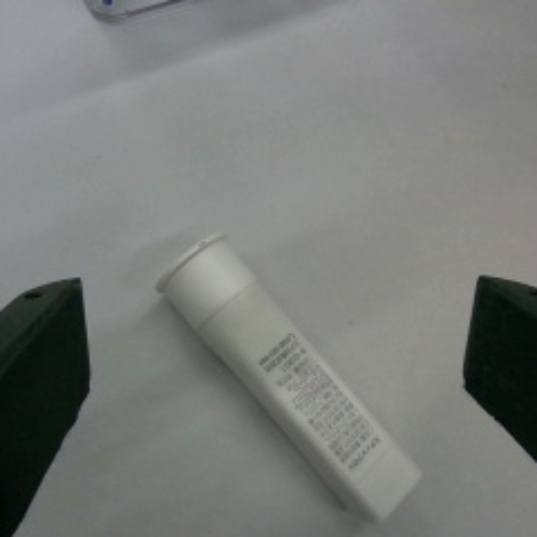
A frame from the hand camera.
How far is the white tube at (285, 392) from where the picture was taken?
0.130 m
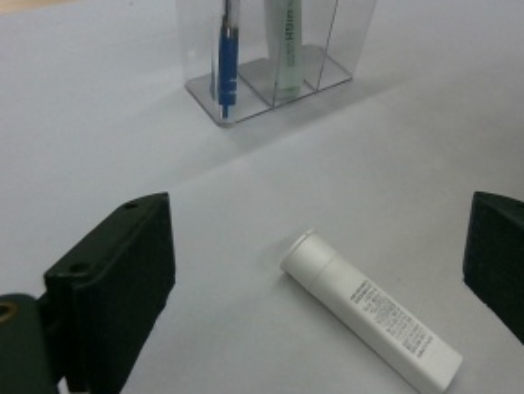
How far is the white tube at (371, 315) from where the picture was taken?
0.173 m
